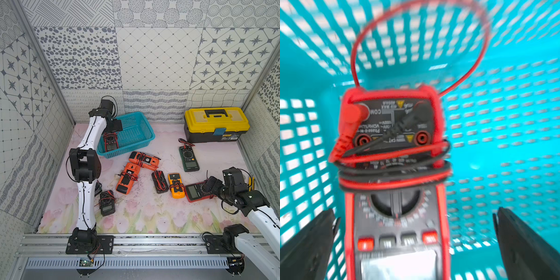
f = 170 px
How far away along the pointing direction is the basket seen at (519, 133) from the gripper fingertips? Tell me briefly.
4 inches forward.
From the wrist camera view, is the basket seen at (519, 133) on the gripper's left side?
nope
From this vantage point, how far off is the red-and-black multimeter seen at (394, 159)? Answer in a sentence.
The red-and-black multimeter seen at (394, 159) sits about 4 inches away.
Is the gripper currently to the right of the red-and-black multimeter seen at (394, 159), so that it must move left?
yep
